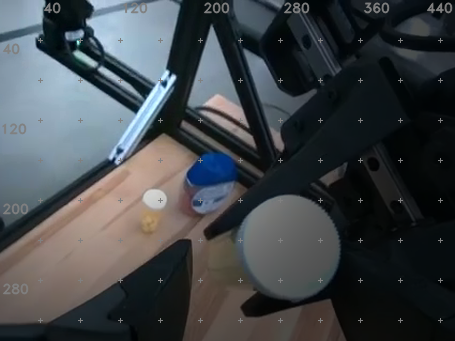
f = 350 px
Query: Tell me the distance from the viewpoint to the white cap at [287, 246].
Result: 3.5 inches
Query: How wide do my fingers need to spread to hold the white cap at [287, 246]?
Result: 1.1 inches
